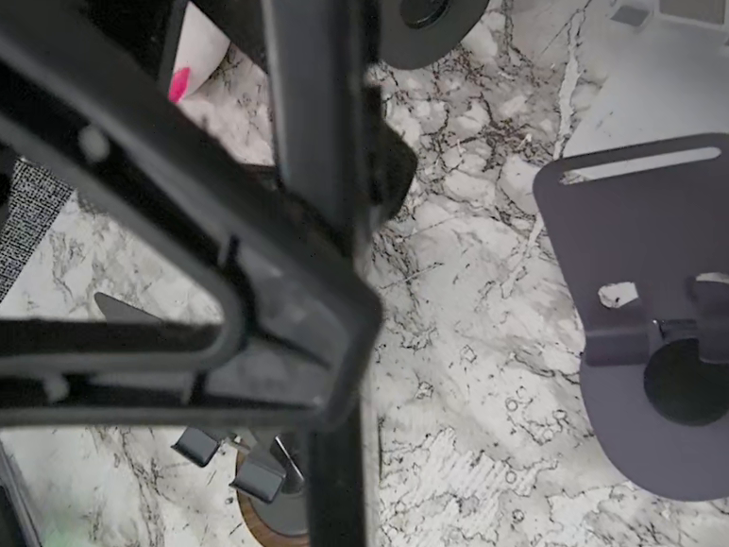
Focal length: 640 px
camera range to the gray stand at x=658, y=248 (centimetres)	20.7
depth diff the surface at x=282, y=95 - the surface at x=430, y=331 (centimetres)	-27.8
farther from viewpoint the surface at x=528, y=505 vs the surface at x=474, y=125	surface at x=474, y=125
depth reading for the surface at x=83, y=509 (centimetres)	42.7
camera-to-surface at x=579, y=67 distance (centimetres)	34.9
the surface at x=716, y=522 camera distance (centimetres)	25.2
